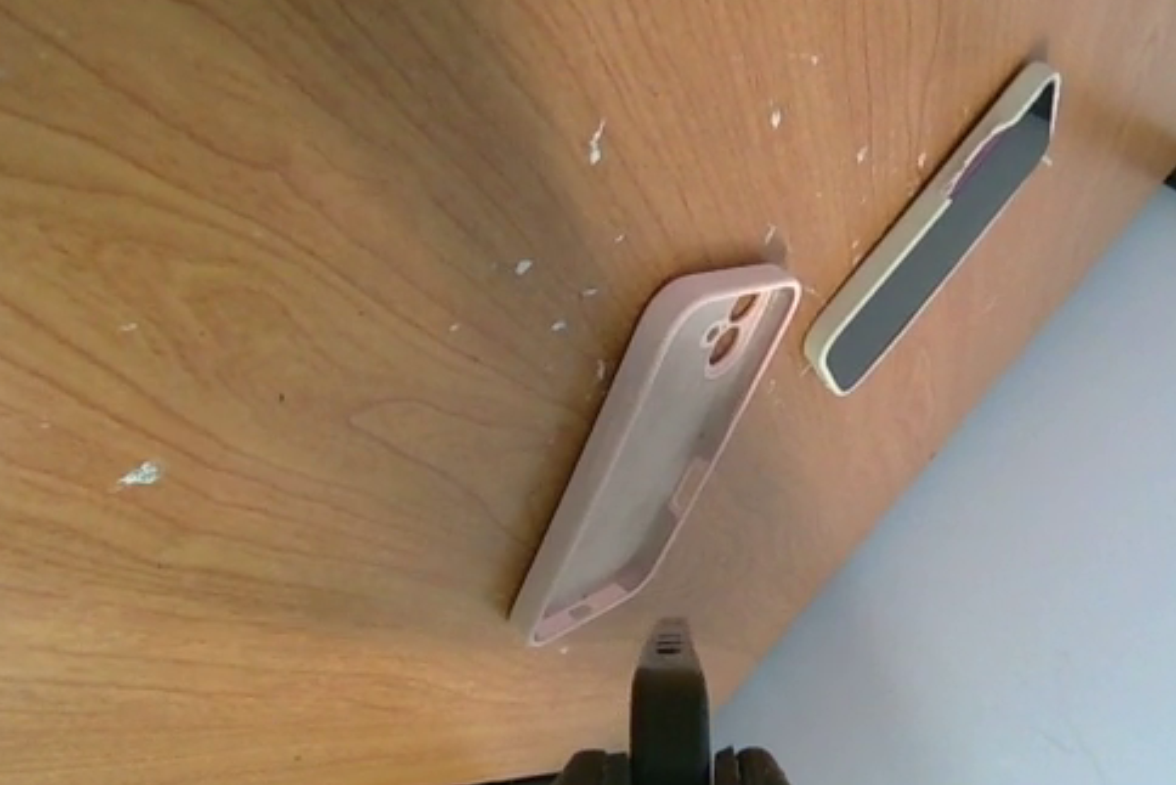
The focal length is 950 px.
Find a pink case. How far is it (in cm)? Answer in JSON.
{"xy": [700, 343], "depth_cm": 31.1}
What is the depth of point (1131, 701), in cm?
76.9
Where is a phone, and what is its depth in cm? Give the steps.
Location: (960, 202)
Endpoints: (820, 374), (1058, 82)
Apparent span = sqrt((1058 - 820)^2 + (374 - 82)^2) = 377 px
Real span ≈ 15.3 cm
Depth = focal length * real span / apparent span = 950 * 15.3 / 377 = 38.6 cm
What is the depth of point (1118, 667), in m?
0.78
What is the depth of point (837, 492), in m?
0.62
